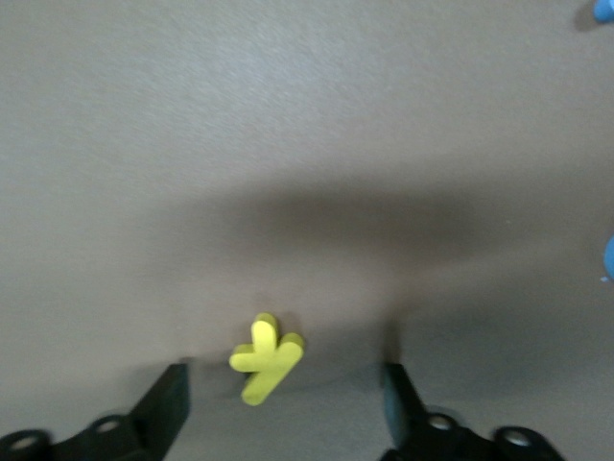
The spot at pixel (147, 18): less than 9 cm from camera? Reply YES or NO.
NO

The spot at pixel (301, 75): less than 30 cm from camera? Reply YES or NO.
YES

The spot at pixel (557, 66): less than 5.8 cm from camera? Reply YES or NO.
NO

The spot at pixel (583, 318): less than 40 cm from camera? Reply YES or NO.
YES

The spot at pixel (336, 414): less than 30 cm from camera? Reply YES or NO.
YES

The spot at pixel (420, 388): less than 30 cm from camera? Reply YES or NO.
YES

